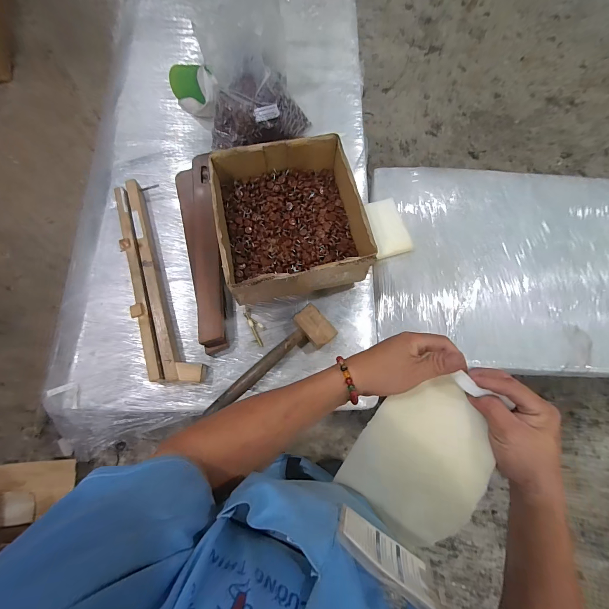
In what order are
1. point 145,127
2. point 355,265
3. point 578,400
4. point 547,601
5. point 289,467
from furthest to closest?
point 578,400 → point 145,127 → point 355,265 → point 289,467 → point 547,601

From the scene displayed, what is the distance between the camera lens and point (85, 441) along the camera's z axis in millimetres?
637

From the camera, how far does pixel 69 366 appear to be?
0.638 m

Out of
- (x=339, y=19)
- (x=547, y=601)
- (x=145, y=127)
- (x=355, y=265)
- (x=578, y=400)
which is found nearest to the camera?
(x=547, y=601)

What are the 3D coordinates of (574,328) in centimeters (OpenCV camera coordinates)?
(60.4, 5.4, 68.0)

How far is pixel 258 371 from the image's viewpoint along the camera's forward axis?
1.997 ft

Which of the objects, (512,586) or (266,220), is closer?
(512,586)

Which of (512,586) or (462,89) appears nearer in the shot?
(512,586)

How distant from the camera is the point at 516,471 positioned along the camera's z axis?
1.017ft

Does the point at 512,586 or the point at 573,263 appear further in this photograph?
the point at 573,263

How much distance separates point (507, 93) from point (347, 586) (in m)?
2.416

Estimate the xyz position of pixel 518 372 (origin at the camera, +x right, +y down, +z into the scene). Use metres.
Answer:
(0.465, 0.148, 0.661)

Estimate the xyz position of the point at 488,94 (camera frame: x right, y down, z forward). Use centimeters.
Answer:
(107.4, -122.6, 177.7)

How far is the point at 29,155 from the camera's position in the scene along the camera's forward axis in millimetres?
1481

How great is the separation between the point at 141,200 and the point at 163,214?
0.051 m

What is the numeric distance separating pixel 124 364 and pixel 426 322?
2.127ft

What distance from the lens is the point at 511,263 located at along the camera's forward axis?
71.6 centimetres

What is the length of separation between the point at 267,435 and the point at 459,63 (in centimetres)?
240.4

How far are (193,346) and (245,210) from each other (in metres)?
0.322

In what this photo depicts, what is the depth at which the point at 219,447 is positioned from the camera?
0.304 m

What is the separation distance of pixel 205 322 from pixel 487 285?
0.627 meters

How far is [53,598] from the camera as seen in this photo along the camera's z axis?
0.130 metres

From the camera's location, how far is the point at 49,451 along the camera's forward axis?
3.906ft
